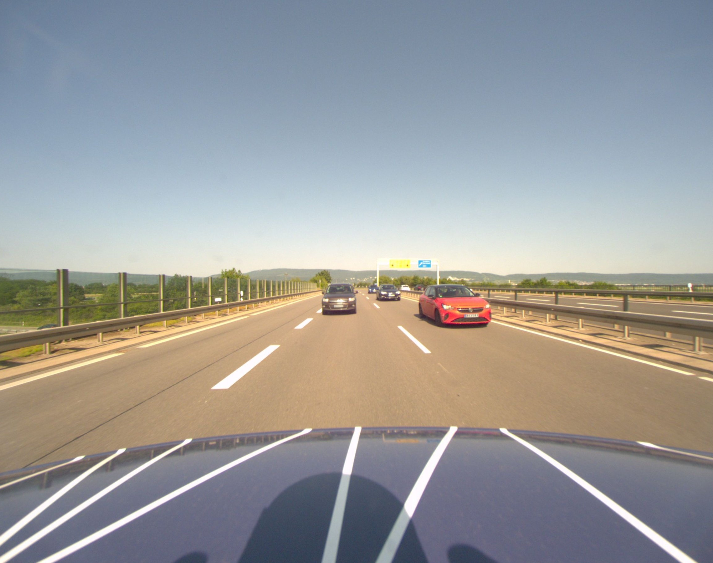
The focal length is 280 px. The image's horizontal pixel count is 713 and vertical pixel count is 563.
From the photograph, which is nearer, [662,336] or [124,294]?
[662,336]

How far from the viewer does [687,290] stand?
1702 centimetres

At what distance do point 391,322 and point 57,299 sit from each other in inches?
414

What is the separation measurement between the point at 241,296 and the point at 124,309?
6.93 m

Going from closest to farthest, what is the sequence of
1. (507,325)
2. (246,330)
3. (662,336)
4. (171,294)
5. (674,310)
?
1. (662,336)
2. (507,325)
3. (246,330)
4. (171,294)
5. (674,310)

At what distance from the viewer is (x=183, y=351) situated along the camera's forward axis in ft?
25.2

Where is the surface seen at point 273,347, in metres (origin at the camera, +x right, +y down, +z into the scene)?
(-2.27, 1.81, 7.73)

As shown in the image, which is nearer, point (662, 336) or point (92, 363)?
point (662, 336)

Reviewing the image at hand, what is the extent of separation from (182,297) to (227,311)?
8.98 ft

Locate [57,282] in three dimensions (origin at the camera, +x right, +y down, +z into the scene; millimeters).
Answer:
(-8230, 41, 7843)

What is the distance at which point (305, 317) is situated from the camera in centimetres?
1465

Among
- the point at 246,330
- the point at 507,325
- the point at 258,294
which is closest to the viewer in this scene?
the point at 507,325

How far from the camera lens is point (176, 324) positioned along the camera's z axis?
12.0 meters

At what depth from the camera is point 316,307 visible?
20703 mm

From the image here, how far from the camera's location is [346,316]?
1471cm

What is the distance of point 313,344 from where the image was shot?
7989 millimetres

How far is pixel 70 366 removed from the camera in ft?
20.3

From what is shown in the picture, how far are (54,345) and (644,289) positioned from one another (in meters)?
31.9

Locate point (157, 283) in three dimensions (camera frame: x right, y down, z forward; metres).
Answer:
(-8.20, 0.10, 11.73)

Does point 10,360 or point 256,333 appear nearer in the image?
point 10,360

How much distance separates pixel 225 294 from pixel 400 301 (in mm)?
13904

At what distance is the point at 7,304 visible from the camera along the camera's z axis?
676 cm

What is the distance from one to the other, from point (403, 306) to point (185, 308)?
1266cm
